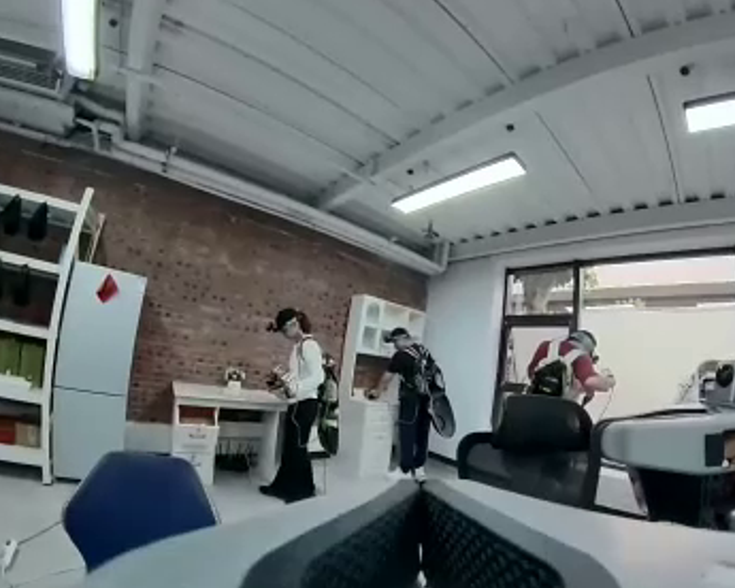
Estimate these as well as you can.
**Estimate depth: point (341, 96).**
Estimated at 212 cm.

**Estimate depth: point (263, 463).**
Estimated at 264 cm.

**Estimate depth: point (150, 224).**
Estimated at 265 cm.

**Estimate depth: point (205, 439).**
Estimated at 219 cm.

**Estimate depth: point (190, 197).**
Estimated at 286 cm.

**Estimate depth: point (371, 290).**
Estimated at 406 cm.

